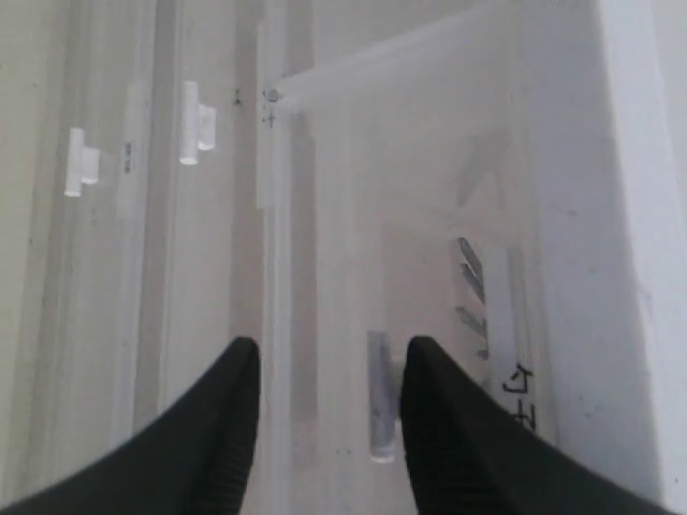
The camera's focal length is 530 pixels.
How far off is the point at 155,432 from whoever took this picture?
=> ~7.8 cm
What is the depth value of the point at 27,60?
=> ~24.8 cm
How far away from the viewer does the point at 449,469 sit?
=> ~8.4 cm
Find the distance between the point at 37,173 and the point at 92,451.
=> ~13.0 cm
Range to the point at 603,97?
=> ~10.8 cm
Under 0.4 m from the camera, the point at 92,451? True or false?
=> True
